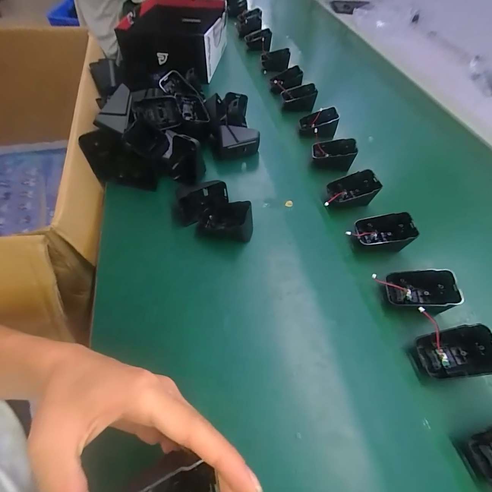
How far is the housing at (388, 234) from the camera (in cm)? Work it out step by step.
Opposite edges: (351, 240), (417, 228)
Actual size ≈ 8.7 cm
Size in pixels = √((417 - 351)² + (240 - 228)²) = 67 px
Focal length ≈ 280 px
Depth = focal length × actual size / size in pixels = 280 × 8.7 / 67 = 36.4 cm
